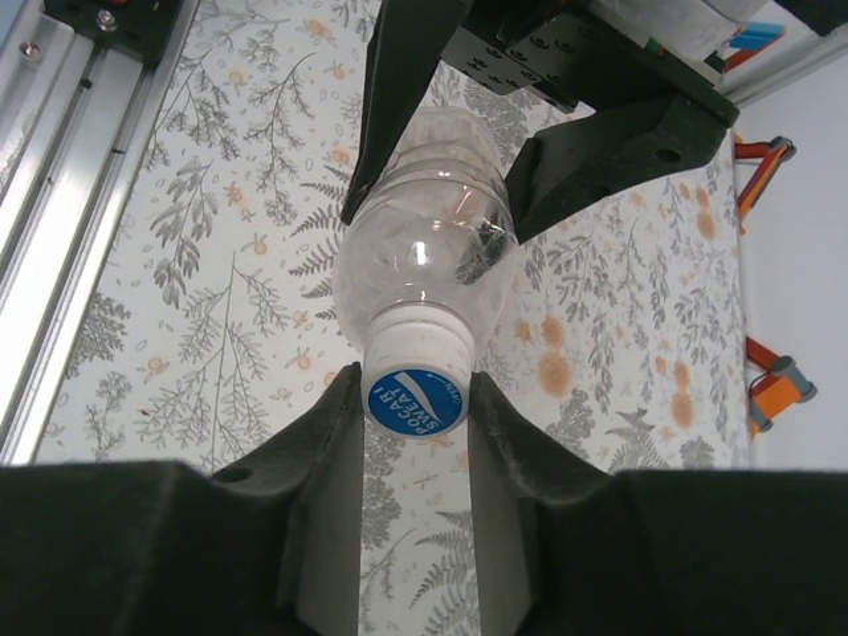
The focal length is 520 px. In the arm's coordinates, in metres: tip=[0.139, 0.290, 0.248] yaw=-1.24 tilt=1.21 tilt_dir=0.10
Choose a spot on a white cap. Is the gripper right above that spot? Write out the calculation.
White cap: pixel (415, 355)
Going straight down, the gripper lands at: (239, 427)
Gap right in the image ≈ -0.012 m, ignoring height (the point only appears right of the landing spot because of the viewpoint)
Gap up in the image ≈ 0.003 m
Image right, in the arm's axes = (cos(yaw), sin(yaw)) = (cos(-1.24), sin(-1.24)) = (0.325, -0.946)
Image up, in the arm's axes = (-sin(yaw), cos(yaw)) = (0.946, 0.325)
Move = gap right × image right + gap up × image up = -0.012 × (0.325, -0.946) + 0.003 × (0.946, 0.325) = (-0.001, 0.012) m
New position = tip + move = (0.139, 0.290) + (-0.001, 0.012) = (0.138, 0.302) m
Length of the move = √((-0.001)² + 0.012²) = 0.012 m
Lined up (within 0.02 m)? 0.012 < 0.02, so yes
